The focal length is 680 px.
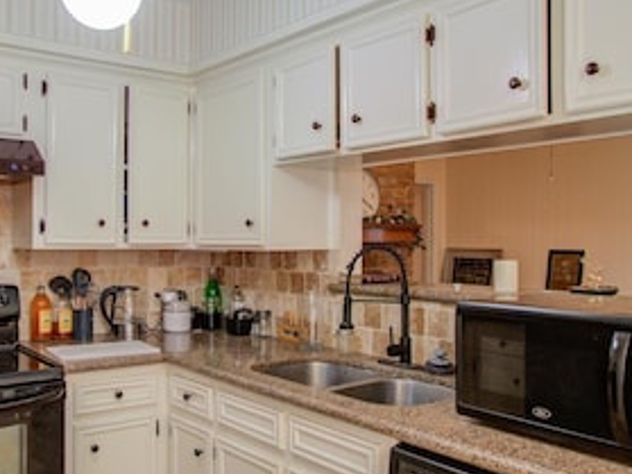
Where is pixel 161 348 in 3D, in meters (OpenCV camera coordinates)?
(-0.68, 0.48, 2.94)

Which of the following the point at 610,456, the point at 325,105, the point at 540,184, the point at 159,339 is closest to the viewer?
the point at 610,456

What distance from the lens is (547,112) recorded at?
1.87 m

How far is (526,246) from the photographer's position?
4909mm

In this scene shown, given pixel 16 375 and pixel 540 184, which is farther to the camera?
pixel 540 184

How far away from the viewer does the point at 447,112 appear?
2.12 meters

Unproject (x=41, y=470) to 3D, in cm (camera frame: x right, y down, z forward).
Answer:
(-99, 83, 242)

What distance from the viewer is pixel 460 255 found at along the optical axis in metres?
5.13

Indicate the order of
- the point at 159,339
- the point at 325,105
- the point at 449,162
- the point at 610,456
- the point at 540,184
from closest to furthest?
the point at 610,456 < the point at 325,105 < the point at 159,339 < the point at 540,184 < the point at 449,162

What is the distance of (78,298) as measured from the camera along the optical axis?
3218mm

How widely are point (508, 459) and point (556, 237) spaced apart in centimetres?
343

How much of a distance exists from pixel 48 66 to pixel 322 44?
126 cm

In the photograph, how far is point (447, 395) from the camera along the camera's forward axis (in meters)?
2.27

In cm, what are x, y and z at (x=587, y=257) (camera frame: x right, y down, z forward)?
(179, 12, 462)

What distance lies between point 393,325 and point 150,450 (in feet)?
3.67

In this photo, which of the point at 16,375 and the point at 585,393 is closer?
the point at 585,393

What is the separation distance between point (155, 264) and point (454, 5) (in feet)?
6.89

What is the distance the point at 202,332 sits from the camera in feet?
11.1

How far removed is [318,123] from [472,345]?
1.15 meters

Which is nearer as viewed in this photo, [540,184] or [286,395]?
[286,395]

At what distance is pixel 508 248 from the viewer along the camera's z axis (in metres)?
5.02

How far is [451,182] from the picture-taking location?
567 cm

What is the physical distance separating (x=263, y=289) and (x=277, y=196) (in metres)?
0.63
